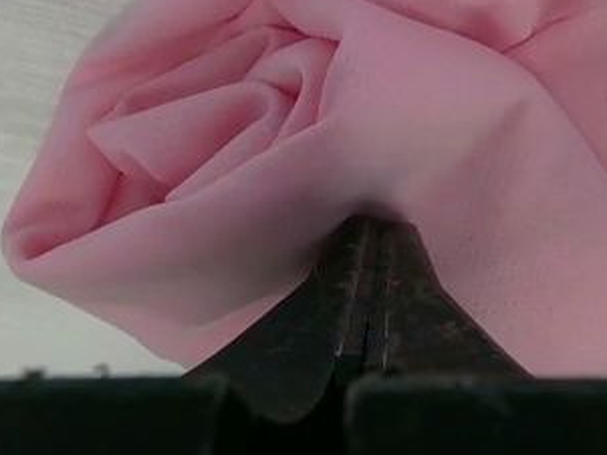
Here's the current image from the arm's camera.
the pink shirt located at (571, 57) depth (inches)	5.8
lens-to-surface at (589, 164) distance (inches)	5.9
distance camera to the surface at (257, 154) (inches)	5.7
distance camera to the surface at (452, 178) (inches)	5.5
the surface at (257, 154) to the pink shirt located at (571, 57) straight line (inches)	2.5
distance between the surface at (579, 35) and the surface at (452, 178) (inches)	1.5
